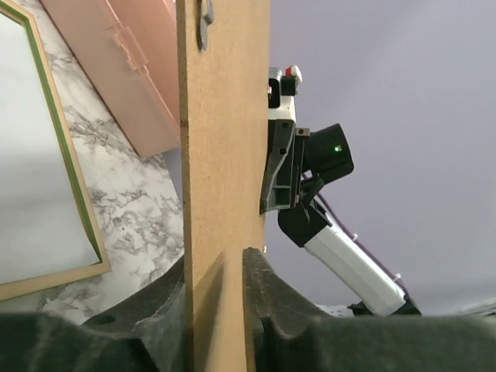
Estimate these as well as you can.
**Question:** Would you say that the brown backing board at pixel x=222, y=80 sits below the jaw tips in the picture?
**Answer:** No.

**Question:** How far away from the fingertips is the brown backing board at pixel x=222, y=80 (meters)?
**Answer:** The distance from the fingertips to the brown backing board at pixel x=222, y=80 is 0.071 m.

